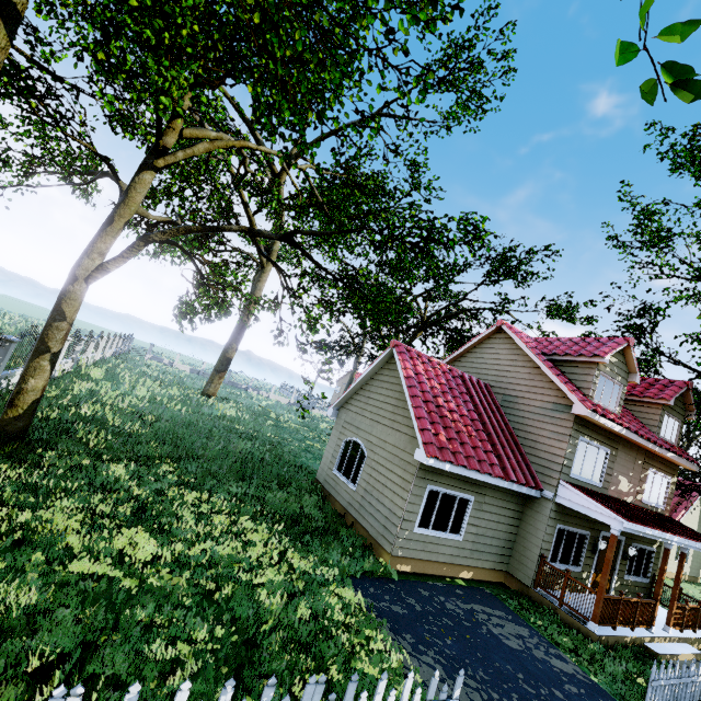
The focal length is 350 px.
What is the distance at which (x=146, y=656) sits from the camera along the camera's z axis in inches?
178

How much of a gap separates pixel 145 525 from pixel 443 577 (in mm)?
8675

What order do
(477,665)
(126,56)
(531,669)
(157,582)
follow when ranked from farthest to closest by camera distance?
(126,56) > (531,669) > (477,665) > (157,582)

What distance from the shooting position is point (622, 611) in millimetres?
10227

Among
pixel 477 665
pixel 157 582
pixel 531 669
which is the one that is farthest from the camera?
pixel 531 669

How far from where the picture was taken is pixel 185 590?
588 centimetres

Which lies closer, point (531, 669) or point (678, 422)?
point (531, 669)

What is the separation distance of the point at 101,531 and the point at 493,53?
3183 cm

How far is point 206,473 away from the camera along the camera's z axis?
11.5 meters

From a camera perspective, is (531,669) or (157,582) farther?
(531,669)

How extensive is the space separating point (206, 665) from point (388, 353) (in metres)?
10.2

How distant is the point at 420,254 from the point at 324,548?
27.0 feet

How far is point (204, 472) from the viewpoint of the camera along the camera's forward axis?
11.7 metres

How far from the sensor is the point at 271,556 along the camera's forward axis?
26.7 ft

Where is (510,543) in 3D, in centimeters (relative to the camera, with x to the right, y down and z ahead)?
(548, 660, 1196)

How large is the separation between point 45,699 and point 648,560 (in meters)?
19.5

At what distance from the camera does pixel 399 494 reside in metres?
10.4

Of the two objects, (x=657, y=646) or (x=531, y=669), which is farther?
(x=657, y=646)

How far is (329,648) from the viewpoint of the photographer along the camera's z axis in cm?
569

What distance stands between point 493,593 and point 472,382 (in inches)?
283

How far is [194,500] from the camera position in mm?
9250

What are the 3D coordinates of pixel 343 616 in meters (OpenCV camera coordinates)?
(-0.13, 4.97, 6.56)

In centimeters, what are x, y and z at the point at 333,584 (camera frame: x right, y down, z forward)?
(-36, 502, 752)
